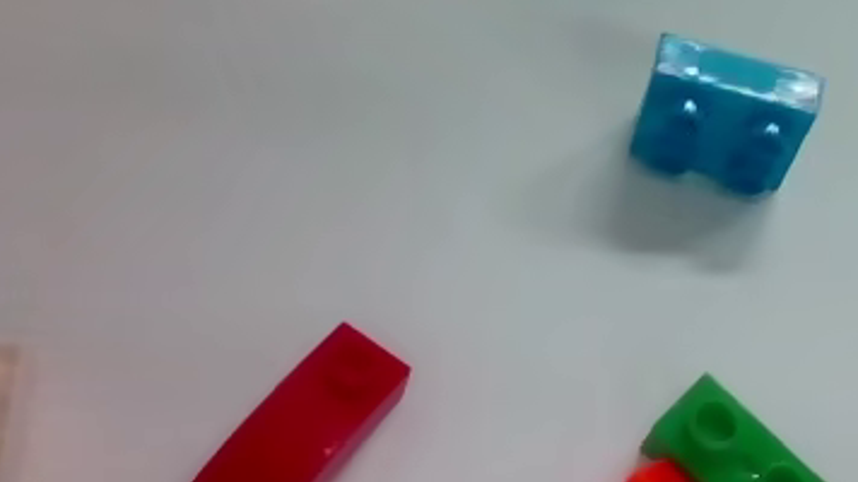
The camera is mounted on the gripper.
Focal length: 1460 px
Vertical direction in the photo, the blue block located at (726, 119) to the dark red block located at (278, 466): down.
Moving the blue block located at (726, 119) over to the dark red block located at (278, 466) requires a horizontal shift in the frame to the left.
